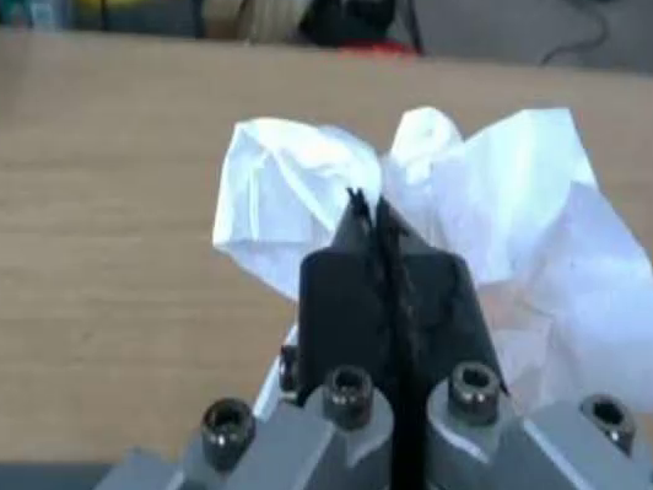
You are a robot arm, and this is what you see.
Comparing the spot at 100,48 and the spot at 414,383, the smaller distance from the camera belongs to the spot at 414,383.
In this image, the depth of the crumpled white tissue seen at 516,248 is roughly 14.9 cm.
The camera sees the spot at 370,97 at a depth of 41.4 cm.
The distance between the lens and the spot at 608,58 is 224.4 cm.
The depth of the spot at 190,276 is 30.2 cm.
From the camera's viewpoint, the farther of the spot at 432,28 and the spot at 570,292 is the spot at 432,28.
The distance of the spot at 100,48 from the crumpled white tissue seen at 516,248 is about 34.9 cm.
